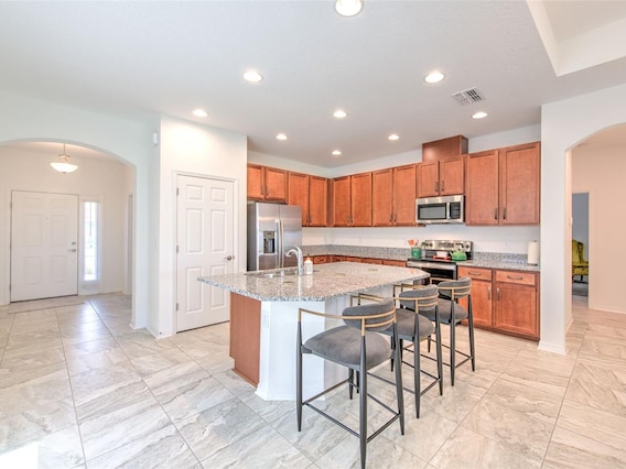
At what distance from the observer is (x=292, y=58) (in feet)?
8.46

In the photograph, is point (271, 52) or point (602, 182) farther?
point (602, 182)

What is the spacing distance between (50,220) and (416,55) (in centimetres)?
705

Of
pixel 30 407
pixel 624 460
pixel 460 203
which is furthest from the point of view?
pixel 460 203

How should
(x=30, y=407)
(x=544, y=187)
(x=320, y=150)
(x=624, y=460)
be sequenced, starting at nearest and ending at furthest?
1. (x=624, y=460)
2. (x=30, y=407)
3. (x=544, y=187)
4. (x=320, y=150)

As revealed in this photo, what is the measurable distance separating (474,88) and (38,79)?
4311mm

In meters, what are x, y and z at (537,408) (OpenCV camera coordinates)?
(1.69, 1.32, 2.23)

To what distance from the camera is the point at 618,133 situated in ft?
14.2

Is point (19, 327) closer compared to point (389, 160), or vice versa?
point (19, 327)

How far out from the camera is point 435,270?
4404 mm

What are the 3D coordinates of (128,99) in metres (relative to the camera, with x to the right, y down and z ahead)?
(-2.03, -1.50, 3.51)

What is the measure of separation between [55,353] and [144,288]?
3.83 feet

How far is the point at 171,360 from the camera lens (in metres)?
3.24

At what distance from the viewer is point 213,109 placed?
3.69 m

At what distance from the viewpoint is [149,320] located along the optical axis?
429 cm

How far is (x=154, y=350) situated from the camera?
11.5 ft

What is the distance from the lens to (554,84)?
2.88 metres

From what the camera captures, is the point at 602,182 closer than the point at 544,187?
No

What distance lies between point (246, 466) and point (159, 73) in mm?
3189

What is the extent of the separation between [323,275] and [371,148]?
10.3ft

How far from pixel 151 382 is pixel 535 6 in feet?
13.8

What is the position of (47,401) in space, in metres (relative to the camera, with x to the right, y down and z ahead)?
(-2.06, 1.30, 2.50)

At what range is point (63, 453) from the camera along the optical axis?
1.93 meters
